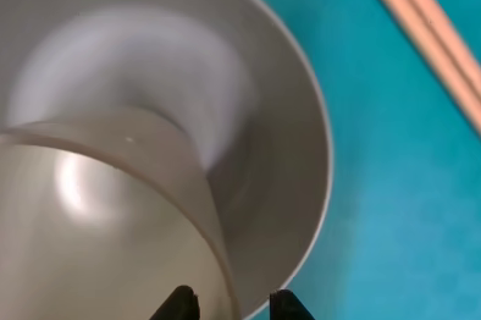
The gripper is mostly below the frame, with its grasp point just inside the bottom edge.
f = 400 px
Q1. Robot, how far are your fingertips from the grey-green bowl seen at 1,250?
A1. 0.081 metres

